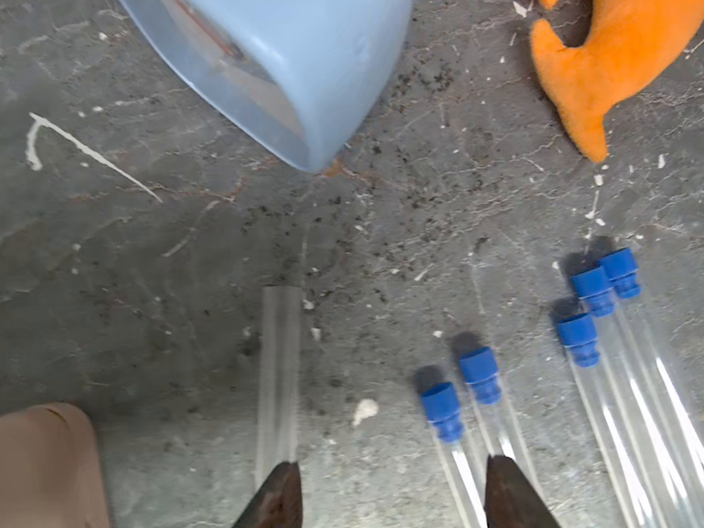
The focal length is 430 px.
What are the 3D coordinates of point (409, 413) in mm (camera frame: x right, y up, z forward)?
(27, -62, 193)

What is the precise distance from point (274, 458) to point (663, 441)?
178 millimetres

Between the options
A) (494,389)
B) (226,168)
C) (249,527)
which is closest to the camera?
(249,527)

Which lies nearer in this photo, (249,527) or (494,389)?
(249,527)

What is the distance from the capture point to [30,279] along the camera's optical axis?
0.200m

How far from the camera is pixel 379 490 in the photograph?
18.9cm

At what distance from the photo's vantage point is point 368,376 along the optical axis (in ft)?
0.639

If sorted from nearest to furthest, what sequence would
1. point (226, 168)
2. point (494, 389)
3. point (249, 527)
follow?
point (249, 527), point (494, 389), point (226, 168)

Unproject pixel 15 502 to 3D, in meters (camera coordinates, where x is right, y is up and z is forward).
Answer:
(-0.114, -0.076, 0.162)

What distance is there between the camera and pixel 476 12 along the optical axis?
0.706ft

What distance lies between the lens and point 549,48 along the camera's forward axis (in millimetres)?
190

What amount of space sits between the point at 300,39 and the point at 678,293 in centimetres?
20.7

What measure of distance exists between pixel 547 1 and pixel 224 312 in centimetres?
21.0

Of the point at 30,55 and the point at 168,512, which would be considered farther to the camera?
the point at 30,55

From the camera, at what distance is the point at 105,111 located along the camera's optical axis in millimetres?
209

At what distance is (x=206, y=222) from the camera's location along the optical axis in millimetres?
203

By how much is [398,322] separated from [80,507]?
0.137 m

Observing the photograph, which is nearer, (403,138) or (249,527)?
(249,527)

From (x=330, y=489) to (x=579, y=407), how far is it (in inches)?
4.68

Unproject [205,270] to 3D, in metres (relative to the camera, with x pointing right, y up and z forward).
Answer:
(-0.065, -0.002, 0.200)

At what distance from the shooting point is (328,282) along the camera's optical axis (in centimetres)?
20.0

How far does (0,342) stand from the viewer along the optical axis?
0.197 metres

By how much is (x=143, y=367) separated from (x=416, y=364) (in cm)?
11.9
